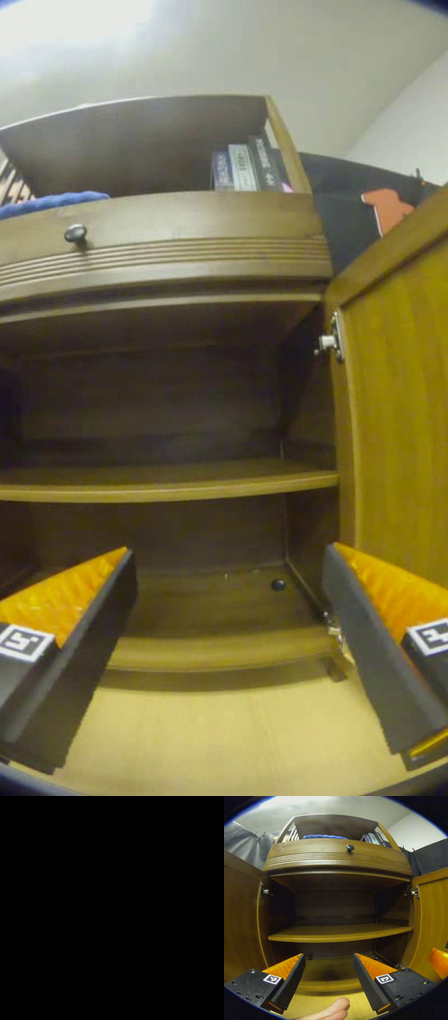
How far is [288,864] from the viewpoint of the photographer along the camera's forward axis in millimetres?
234

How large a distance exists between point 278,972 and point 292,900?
0.48m

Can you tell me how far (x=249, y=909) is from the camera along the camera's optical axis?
0.17 metres

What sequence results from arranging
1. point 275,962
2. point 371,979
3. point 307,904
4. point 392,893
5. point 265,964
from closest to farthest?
point 371,979 < point 265,964 < point 275,962 < point 392,893 < point 307,904

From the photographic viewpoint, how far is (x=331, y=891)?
57.6cm

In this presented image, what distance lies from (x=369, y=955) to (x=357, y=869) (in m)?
0.64

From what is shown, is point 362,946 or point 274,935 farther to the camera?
point 362,946

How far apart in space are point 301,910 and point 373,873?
45.4cm

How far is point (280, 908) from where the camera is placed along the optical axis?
34.7cm

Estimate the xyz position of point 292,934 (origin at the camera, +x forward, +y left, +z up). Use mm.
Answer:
(284, 138, -97)

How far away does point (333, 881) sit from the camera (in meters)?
0.36

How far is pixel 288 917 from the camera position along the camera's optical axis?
0.45 metres

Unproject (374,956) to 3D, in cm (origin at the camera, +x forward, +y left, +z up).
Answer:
(58.0, -27.5, -38.4)

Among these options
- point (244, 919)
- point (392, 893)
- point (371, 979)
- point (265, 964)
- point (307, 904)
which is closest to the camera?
point (371, 979)

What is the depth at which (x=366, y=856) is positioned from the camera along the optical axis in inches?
10.55

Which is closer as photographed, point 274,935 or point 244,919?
point 244,919

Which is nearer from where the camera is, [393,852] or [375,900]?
[393,852]

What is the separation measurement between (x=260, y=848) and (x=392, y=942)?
1.23 metres

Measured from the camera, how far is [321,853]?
25.1 cm

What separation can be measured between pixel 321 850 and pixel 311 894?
351mm

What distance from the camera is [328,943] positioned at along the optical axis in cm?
59.5

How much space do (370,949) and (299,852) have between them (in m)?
0.73

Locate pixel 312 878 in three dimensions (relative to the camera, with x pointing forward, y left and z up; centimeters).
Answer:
(30.2, 7.7, 11.0)
